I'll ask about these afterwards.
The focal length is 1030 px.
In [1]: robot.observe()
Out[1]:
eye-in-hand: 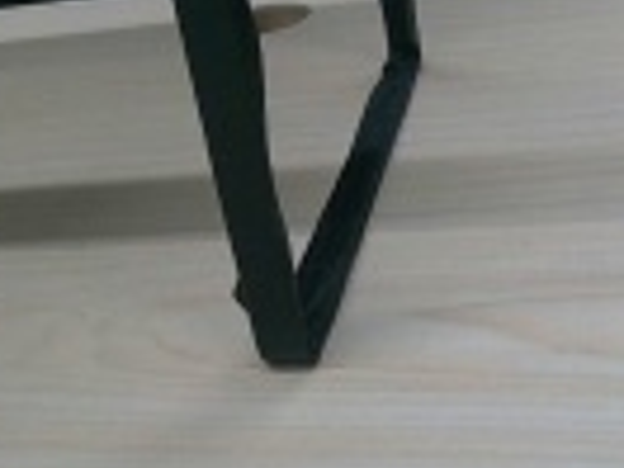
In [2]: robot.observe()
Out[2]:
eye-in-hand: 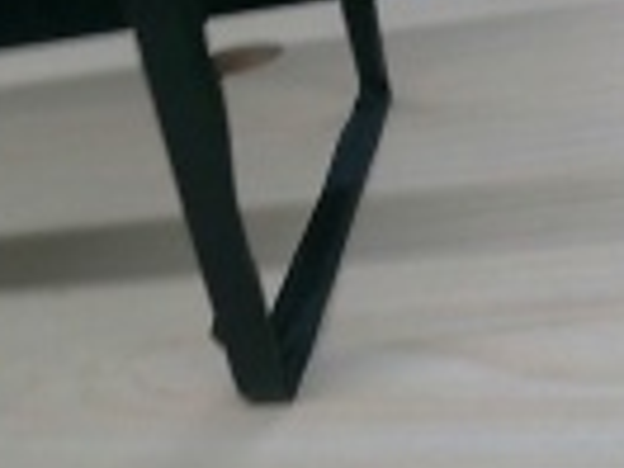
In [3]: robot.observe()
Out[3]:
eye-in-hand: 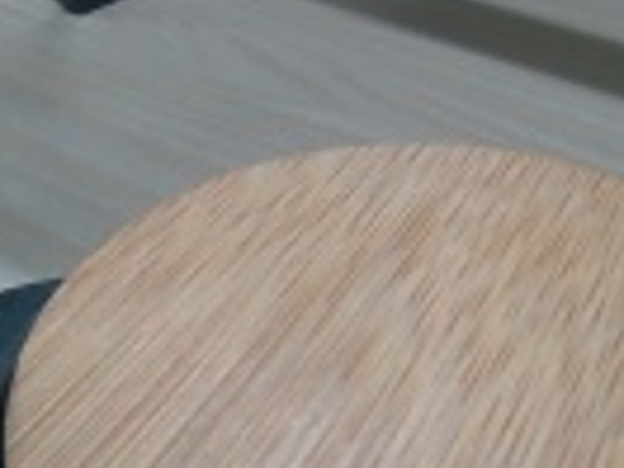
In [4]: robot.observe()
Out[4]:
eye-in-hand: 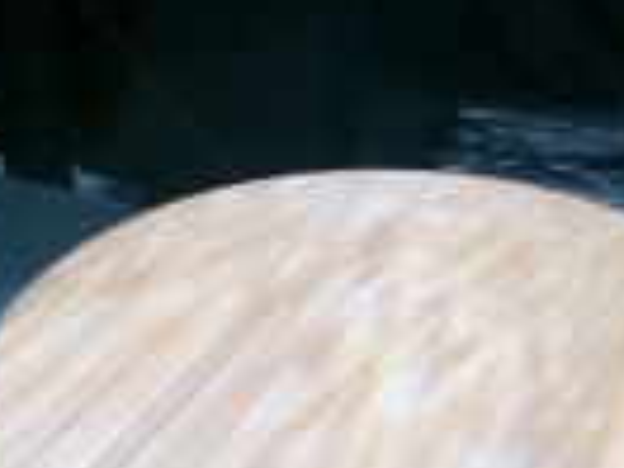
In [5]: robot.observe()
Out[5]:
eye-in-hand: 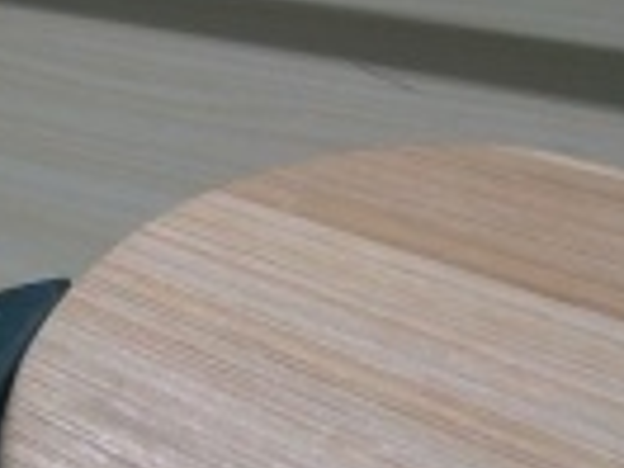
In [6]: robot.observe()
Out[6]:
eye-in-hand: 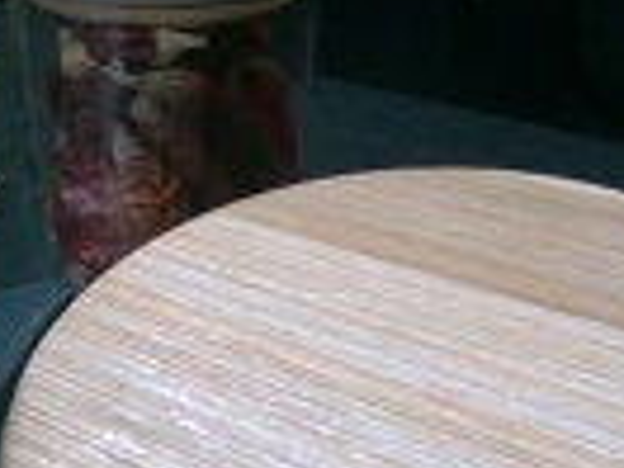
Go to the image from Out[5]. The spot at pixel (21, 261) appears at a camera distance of 259 millimeters.
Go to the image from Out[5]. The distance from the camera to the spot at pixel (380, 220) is 80 millimeters.
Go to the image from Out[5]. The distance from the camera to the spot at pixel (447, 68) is 336 millimeters.
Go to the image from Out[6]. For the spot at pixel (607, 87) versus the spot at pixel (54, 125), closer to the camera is the spot at pixel (54, 125).
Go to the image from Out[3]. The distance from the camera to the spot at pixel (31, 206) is 282 millimeters.
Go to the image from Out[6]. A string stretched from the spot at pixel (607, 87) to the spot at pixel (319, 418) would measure 2394 millimeters.
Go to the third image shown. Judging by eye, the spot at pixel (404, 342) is 71 millimeters from the camera.
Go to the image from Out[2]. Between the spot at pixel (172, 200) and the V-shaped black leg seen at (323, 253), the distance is 87 millimeters.
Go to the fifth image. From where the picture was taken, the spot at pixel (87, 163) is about 298 millimeters away.
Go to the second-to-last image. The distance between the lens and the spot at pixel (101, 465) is 62 millimeters.
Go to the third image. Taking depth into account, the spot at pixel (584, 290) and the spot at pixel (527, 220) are 9 millimeters apart.
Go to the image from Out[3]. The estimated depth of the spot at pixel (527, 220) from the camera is 83 millimeters.
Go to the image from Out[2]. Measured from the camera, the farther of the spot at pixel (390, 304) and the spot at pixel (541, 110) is the spot at pixel (541, 110).
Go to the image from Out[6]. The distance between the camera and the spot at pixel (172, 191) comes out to 213 millimeters.
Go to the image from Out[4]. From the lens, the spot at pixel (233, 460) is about 60 millimeters away.
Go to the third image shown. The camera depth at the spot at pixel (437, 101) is 336 millimeters.
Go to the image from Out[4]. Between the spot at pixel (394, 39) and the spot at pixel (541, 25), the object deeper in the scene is the spot at pixel (541, 25).
